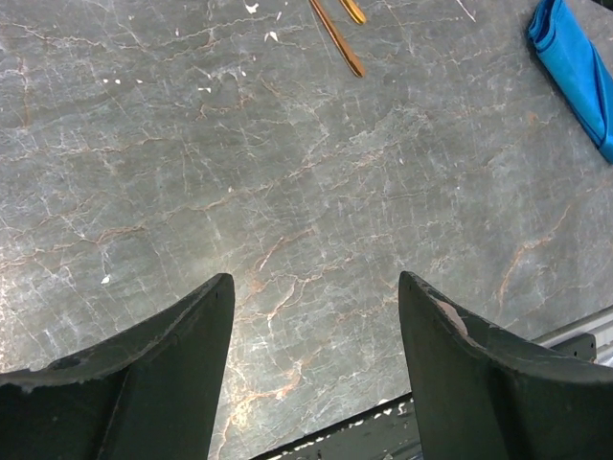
Prompt: The surface at [585, 233] is how far from the camera?
Response: 540 millimeters

Prompt: The surface at [164, 196] is how far from the camera?
Response: 294 millimeters

Prompt: The surface at [438, 393] is how far from the camera?
Response: 98 millimeters

Prompt: The surface at [586, 265] is how far from the camera?
Response: 543 millimeters

Prompt: The surface at [478, 145] is how far from the camera?
Response: 440 millimeters

